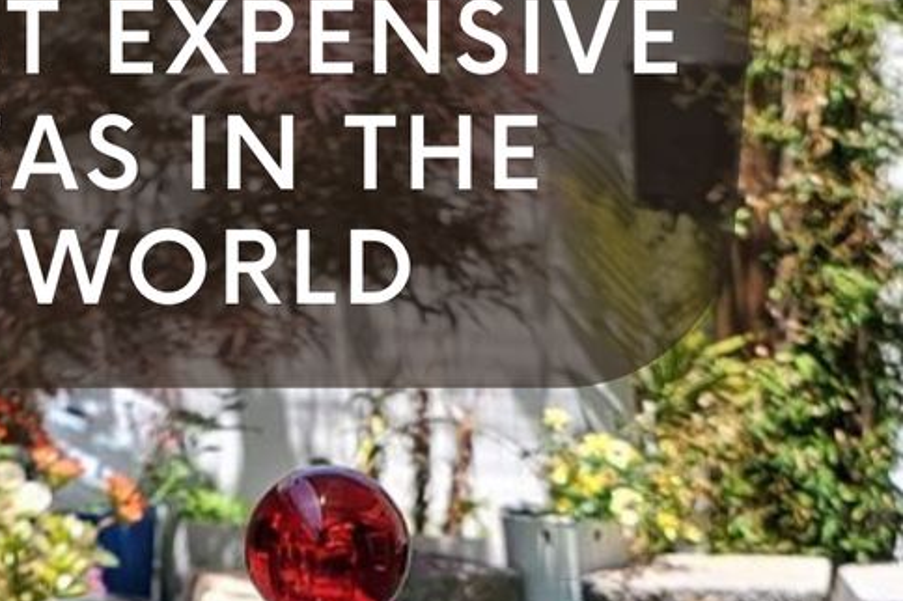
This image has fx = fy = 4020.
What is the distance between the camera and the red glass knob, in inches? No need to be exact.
It's about 22 in away.
